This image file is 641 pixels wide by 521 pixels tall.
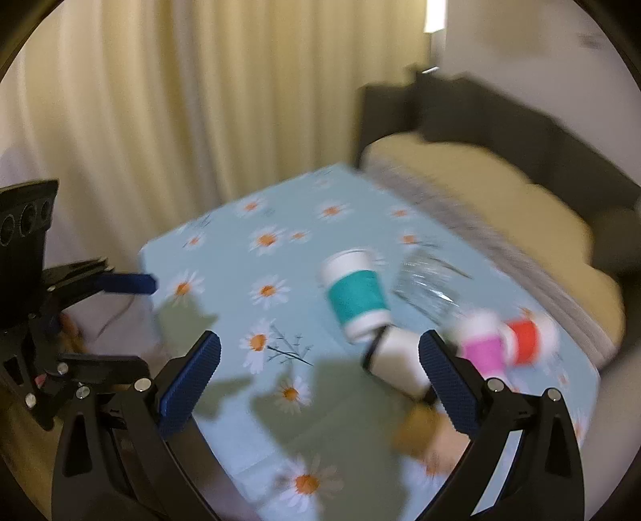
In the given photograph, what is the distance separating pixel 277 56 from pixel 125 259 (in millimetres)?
958

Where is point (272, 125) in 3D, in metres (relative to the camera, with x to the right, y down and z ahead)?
(-0.172, -0.537, 0.818)

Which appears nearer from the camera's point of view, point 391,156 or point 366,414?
point 366,414

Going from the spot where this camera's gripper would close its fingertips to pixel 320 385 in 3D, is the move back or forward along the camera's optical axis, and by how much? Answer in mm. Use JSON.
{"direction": "forward", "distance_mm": 115}

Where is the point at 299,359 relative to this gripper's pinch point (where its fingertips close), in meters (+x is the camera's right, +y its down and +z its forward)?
(-0.022, 0.068, 0.135)

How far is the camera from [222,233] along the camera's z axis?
1.318 ft

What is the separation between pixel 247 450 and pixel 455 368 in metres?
0.224

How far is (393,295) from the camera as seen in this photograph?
323mm

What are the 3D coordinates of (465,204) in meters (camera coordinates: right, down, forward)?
(0.435, -0.181, 0.615)

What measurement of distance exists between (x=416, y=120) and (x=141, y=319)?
4.338 feet

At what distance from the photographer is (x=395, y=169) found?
761 mm

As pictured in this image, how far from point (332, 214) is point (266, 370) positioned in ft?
0.950

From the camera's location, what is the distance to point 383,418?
0.217 meters

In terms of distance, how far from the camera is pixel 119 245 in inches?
28.04

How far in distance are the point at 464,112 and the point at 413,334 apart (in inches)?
38.73

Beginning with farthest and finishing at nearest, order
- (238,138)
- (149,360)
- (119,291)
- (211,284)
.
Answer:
(238,138) > (149,360) > (211,284) > (119,291)

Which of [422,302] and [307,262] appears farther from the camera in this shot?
[307,262]

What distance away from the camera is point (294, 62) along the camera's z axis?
0.669 m

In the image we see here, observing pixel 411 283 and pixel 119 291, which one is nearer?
pixel 119 291

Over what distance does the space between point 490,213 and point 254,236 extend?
2.079ft

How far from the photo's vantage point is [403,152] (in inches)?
29.29

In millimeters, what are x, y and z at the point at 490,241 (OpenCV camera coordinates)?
(494, -73, 575)

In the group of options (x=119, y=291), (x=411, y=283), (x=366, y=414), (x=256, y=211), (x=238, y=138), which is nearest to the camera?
(x=119, y=291)

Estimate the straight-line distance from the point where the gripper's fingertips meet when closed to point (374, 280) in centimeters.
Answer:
15.1

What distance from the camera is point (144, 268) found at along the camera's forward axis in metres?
0.350

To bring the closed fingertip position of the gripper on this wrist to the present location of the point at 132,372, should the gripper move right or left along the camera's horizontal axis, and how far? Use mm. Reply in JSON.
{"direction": "left", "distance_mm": 91}

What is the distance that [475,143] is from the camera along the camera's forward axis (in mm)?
793
